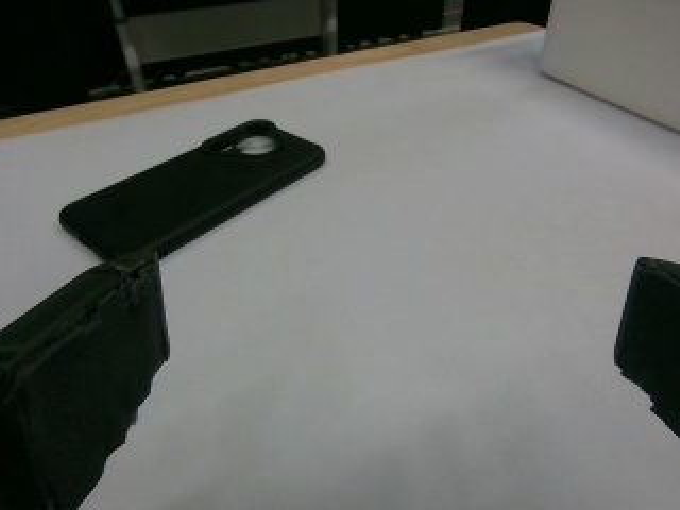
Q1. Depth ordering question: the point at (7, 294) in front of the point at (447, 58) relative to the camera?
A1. yes

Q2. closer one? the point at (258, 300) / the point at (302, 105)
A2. the point at (258, 300)

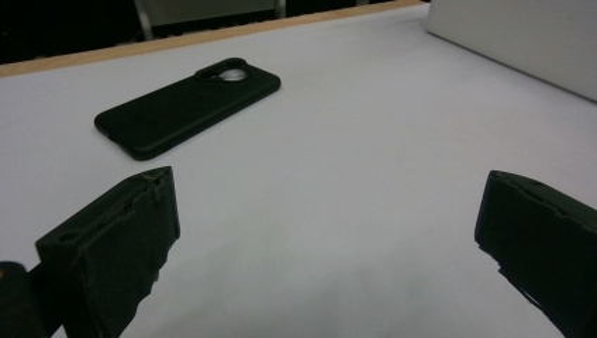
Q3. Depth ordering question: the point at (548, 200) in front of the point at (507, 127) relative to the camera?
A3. yes

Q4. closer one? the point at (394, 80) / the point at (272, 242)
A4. the point at (272, 242)

